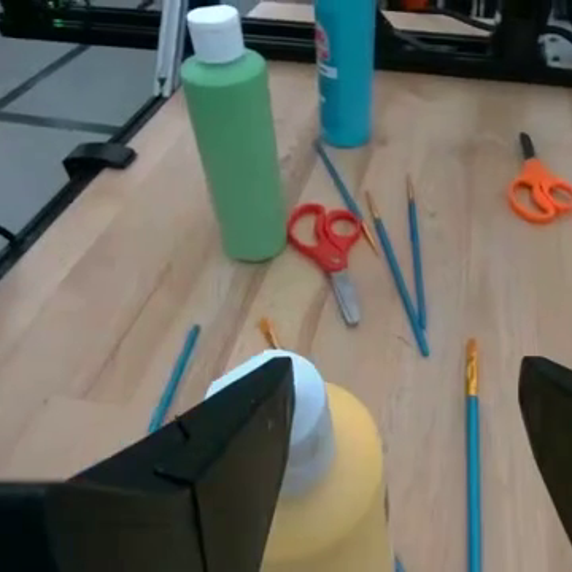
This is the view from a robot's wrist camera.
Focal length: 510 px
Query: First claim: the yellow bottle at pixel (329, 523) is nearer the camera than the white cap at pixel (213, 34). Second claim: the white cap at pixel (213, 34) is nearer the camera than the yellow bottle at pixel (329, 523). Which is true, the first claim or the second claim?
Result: The first claim
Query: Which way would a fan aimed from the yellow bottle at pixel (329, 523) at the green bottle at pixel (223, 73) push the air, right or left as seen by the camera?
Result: Left
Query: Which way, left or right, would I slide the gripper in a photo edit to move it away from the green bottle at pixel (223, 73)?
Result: Right
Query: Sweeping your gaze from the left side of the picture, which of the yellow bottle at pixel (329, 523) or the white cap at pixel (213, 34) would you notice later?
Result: The yellow bottle
